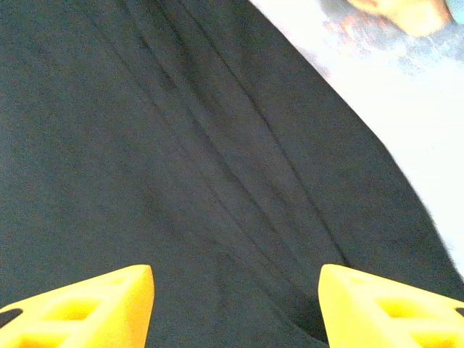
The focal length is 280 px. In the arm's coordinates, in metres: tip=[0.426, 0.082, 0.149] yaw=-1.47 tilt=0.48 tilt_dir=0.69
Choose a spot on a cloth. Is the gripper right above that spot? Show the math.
Cloth: pixel (175, 141)
Going straight down, the gripper lands at: (282, 208)
Offset right in the image ≈ -0.087 m
Offset up in the image ≈ 0.052 m
Image right, in the arm's axes = (cos(yaw), sin(yaw)) = (cos(-1.47), sin(-1.47)) = (0.101, -0.995)
Image up, in the arm's axes = (-sin(yaw), cos(yaw)) = (0.995, 0.101)
Move = offset right × image right + offset up × image up = -0.087 × (0.101, -0.995) + 0.052 × (0.995, 0.101) = (0.043, 0.092) m
Target = tip + move = (0.426, 0.082) + (0.043, 0.092) = (0.469, 0.174) m
Distance to move = √(0.043² + 0.092²) = 0.102 m
Lined up (within 0.02 m)? 0.102 ≥ 0.02, so no
